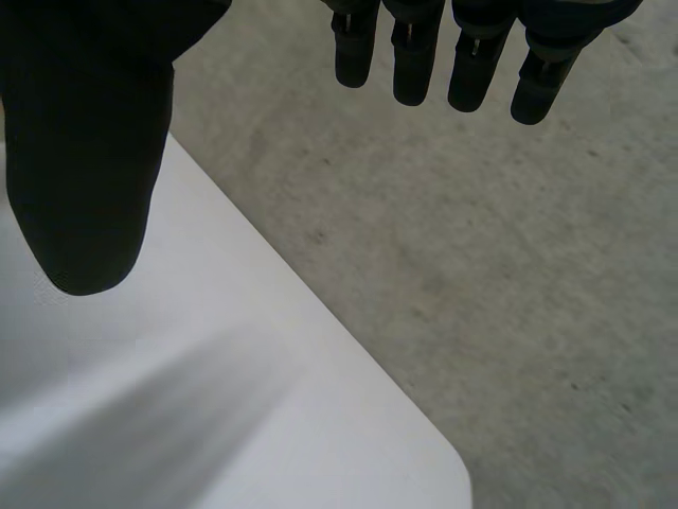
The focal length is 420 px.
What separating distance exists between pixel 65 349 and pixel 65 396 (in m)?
0.038

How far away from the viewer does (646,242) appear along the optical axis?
0.569 metres

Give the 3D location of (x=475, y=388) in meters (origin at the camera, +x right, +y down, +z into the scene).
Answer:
(0.222, 0.219, 0.661)

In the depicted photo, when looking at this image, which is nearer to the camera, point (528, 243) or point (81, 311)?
point (81, 311)

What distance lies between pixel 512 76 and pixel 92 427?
62.9 cm

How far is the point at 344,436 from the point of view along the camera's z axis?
47.7 cm

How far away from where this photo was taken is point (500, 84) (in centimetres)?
59.0

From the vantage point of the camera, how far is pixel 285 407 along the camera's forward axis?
0.436 m

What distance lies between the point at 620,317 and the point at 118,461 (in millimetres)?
637

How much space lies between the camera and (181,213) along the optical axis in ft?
1.846

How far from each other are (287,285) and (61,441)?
0.412 m

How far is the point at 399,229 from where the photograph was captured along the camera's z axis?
2.157 feet

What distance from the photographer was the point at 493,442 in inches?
26.22

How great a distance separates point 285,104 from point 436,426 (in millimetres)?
584

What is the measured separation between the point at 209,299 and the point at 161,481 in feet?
0.701

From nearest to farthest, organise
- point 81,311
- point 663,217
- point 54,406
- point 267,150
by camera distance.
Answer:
point 54,406, point 81,311, point 663,217, point 267,150

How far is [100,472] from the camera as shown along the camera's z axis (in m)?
0.260

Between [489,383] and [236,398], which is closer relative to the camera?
[236,398]

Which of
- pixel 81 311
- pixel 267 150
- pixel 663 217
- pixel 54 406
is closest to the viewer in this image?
pixel 54 406

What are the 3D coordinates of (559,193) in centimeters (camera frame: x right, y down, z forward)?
(31.9, -8.2, 59.0)

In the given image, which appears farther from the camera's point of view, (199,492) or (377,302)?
(377,302)

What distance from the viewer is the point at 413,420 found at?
0.642m

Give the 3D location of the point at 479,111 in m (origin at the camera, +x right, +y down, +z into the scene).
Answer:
(0.208, -0.201, 0.601)
